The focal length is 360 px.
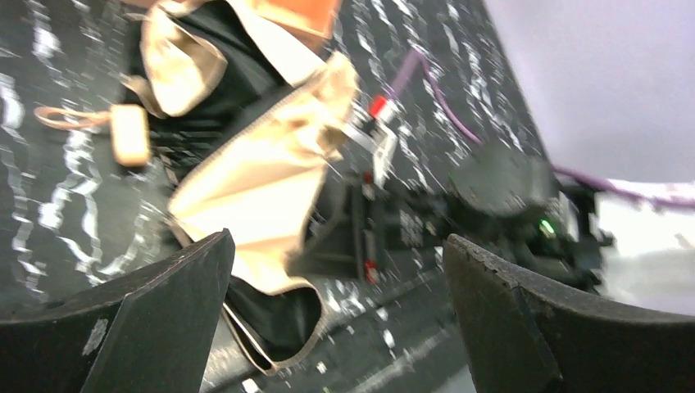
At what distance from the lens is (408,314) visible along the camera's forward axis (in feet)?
1.429

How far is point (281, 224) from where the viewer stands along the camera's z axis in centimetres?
32.3

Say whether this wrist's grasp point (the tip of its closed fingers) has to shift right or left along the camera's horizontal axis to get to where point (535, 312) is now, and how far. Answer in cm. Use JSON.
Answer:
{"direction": "right", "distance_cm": 4.6}

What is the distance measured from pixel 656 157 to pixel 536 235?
1.470 ft

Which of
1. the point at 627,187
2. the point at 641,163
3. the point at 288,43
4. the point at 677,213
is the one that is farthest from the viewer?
the point at 641,163

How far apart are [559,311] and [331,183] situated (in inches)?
14.25

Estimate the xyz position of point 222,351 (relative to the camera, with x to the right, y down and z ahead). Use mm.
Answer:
(-110, 141, 327)

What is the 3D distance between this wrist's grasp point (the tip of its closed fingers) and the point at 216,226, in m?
0.176

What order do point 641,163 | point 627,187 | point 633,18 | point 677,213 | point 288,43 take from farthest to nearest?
point 641,163, point 633,18, point 288,43, point 627,187, point 677,213

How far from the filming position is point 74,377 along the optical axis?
0.208 ft

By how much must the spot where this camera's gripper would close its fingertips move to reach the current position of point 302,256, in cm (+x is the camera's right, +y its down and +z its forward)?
(-3.5, 3.8, 19.8)

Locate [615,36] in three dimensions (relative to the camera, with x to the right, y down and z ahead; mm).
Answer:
(445, -265, 566)

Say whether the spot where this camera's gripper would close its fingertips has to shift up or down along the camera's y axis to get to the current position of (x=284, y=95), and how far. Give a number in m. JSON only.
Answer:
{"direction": "up", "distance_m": 0.105}

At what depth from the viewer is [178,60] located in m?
0.296

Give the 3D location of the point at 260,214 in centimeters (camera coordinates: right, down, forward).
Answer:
(-7.1, 1.2, 31.2)

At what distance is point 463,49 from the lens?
62.3 centimetres

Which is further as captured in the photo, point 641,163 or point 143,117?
point 641,163

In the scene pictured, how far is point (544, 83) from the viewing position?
2.198ft

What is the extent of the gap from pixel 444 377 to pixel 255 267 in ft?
0.938

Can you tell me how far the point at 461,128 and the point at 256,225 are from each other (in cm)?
39.5

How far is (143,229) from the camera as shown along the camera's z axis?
0.321 metres

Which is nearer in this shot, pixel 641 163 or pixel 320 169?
pixel 320 169

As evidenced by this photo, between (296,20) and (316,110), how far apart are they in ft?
0.706

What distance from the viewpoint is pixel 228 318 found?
322 mm

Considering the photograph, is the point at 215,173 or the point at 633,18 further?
the point at 633,18

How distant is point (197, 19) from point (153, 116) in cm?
9.5

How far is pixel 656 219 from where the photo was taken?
0.855 ft
